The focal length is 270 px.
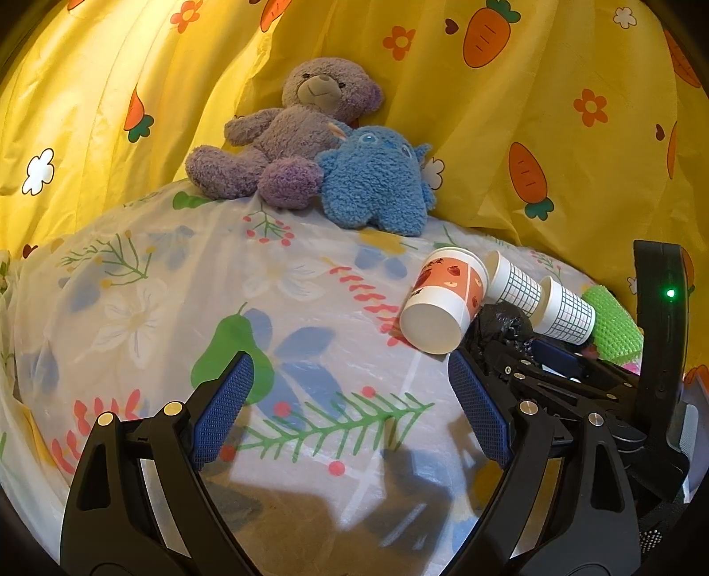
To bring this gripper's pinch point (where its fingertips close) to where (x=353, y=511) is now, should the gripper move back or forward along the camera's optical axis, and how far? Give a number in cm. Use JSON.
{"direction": "back", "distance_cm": 2.5}

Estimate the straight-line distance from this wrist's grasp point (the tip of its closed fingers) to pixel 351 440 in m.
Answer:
0.062

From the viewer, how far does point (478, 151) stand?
0.358 meters

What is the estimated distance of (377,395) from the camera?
0.175 metres

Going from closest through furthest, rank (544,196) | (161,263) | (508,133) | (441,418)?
1. (441,418)
2. (161,263)
3. (508,133)
4. (544,196)

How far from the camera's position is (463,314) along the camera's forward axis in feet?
0.632

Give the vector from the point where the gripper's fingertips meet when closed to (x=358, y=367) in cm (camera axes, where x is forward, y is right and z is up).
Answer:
(6.2, 0.6, -2.8)

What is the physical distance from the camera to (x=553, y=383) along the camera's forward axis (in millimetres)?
106

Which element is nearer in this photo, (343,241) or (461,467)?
(461,467)

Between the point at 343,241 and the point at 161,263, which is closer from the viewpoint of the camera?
the point at 161,263

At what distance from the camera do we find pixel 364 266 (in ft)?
1.013

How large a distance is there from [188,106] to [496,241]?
2.094 feet

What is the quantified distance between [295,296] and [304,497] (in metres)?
0.170

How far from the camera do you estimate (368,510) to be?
0.107m

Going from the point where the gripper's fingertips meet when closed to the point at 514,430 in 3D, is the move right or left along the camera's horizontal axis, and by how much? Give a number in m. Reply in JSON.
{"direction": "right", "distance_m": 0.050}

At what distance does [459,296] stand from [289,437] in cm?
15.6

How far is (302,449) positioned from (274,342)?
86 mm

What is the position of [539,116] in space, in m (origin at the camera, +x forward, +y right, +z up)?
(0.345, 0.358, 0.314)

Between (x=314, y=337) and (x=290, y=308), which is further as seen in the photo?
(x=290, y=308)

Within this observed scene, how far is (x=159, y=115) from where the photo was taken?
35.5cm

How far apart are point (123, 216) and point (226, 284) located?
0.248 metres

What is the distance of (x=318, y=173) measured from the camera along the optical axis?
0.351 m

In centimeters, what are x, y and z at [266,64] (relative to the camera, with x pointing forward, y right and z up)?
(41.5, -18.1, 46.3)

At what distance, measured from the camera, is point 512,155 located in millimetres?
402

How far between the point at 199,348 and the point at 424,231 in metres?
0.368

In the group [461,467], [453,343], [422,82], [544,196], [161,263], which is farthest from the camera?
[544,196]

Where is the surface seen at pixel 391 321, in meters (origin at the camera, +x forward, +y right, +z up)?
(0.242, 0.037, -0.035)
